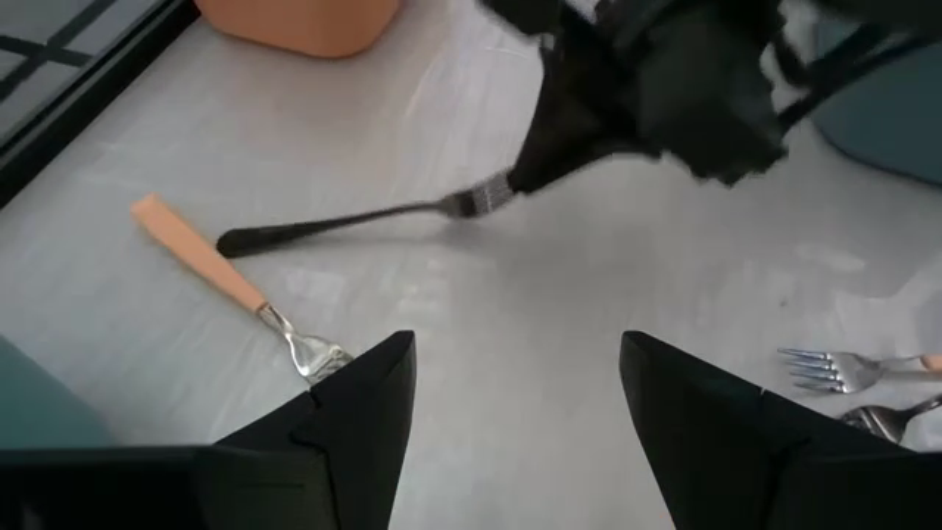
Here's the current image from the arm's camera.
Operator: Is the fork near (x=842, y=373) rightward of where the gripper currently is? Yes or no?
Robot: yes
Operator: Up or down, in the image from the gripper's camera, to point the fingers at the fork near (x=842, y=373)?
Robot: down
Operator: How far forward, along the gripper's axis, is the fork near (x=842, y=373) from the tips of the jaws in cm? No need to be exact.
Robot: 16cm
